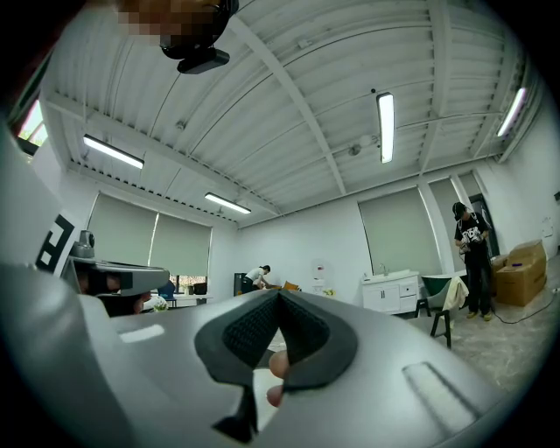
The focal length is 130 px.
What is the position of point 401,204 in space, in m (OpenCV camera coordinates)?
(2.750, -0.461, 2.353)

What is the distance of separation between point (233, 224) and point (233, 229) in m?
0.197

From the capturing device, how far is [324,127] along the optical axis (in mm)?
1545

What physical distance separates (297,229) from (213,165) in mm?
2521

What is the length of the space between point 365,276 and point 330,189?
82.53 inches

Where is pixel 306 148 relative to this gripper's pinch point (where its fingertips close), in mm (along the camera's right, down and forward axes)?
(434, -1272, 1806)

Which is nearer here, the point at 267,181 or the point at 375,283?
the point at 375,283

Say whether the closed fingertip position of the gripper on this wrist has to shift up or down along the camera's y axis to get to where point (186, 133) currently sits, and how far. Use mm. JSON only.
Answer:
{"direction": "up", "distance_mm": 1343}

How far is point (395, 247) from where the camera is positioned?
2.265 m

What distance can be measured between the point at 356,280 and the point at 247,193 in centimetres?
306.1

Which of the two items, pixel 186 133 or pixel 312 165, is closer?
pixel 186 133

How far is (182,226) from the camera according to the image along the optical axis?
11.041ft

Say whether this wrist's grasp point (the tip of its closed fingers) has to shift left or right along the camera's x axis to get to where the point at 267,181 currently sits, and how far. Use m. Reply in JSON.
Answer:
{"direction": "left", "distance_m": 0.257}

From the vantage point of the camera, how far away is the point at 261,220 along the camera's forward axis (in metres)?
4.207

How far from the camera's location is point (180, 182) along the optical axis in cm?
239.3

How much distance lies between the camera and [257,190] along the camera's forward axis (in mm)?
2979

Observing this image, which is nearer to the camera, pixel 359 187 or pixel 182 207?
pixel 359 187

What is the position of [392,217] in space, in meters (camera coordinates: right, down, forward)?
(2.511, -0.161, 2.420)

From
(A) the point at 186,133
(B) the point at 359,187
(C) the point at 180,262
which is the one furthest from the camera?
(C) the point at 180,262

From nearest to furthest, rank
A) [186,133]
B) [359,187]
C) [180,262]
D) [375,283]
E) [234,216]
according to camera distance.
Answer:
[186,133] < [375,283] < [359,187] < [180,262] < [234,216]

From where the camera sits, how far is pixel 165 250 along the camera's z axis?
286.9 centimetres

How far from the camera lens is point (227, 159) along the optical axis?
2.023 m

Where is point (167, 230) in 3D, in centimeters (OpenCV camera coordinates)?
(-310.6, 16.4, 300.4)

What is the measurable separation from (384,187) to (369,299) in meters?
2.459

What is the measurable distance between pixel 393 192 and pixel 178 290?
6.004 meters

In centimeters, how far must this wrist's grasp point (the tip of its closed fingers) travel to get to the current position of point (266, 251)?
393.5

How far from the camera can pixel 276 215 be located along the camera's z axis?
3.919 meters
